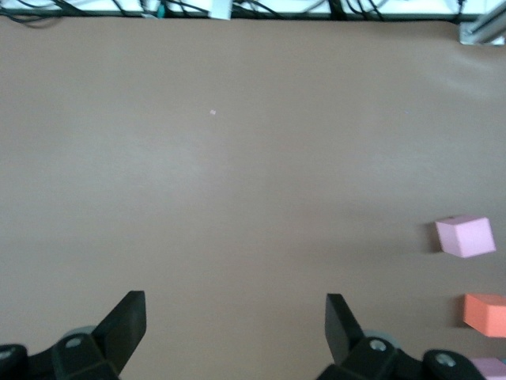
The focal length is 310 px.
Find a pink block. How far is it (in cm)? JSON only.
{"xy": [466, 237], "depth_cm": 54.8}
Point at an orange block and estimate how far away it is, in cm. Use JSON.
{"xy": [484, 309], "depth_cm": 56.2}
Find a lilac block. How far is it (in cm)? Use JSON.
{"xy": [491, 367], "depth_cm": 58.5}
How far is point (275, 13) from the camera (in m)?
0.609
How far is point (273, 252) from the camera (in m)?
0.617
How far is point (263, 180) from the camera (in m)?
0.613
